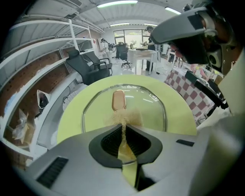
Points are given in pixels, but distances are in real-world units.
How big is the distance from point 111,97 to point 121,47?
2.916m

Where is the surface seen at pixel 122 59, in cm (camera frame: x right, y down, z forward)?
(-1.1, -174.0, 242.5)

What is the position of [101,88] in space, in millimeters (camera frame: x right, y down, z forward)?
(-123, -44, 316)

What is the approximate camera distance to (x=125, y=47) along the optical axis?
2197 mm

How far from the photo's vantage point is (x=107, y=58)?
1.677 meters

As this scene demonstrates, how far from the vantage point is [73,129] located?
161 millimetres

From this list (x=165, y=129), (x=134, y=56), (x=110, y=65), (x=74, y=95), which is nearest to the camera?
(x=165, y=129)

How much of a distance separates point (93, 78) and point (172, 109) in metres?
1.098

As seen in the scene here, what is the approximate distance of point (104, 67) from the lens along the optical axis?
1481 millimetres

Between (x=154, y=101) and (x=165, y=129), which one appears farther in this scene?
(x=154, y=101)

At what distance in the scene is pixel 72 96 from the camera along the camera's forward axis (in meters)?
0.910

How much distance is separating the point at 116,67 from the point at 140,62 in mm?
1316

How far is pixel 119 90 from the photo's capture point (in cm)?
17.4

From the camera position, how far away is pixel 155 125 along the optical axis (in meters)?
0.158

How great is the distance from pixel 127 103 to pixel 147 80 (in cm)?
20.4

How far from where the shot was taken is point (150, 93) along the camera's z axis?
0.240 metres

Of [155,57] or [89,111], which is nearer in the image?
[89,111]

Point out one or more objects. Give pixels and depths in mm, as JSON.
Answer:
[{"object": "scrubber", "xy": [124, 117], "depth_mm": 108}, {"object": "handle", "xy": [118, 100], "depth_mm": 146}]
